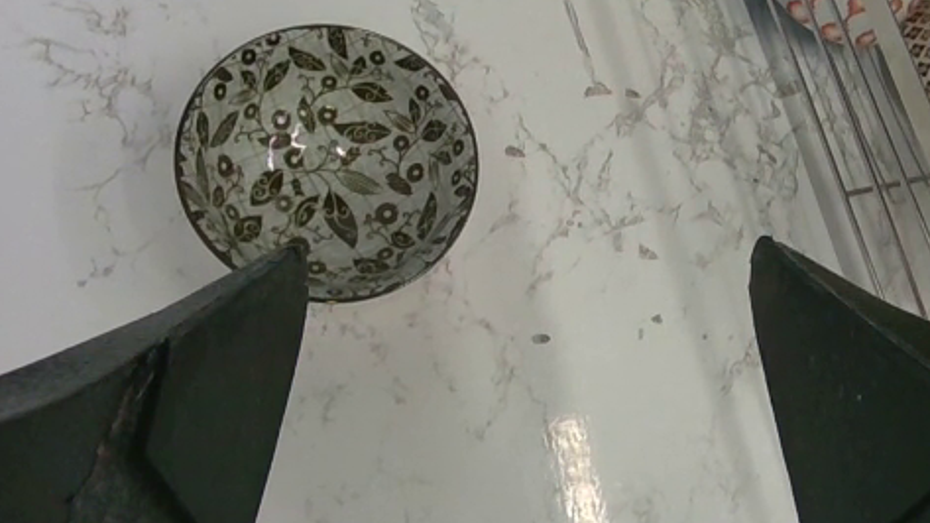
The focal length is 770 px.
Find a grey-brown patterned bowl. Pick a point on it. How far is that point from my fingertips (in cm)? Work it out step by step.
Where the fingertips would meet: pixel (525, 262), depth ≈ 14.9 cm
Grey-brown patterned bowl: pixel (323, 138), depth ≈ 35.3 cm
Ahead = object depth − fingertip depth = 35.3 − 14.9 = 20.4 cm
Right of the fingertips ≈ -9.5 cm
Down from the fingertips ≈ -3.1 cm
Total distance = √(ahead² + right² + down²) = √(20.4² + (-9.5)² + (-3.1)²) = 22.7 cm
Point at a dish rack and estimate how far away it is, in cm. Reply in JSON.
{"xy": [897, 177], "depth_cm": 46.6}
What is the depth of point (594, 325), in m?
0.38
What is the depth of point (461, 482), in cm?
33.3
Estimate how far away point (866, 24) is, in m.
0.44
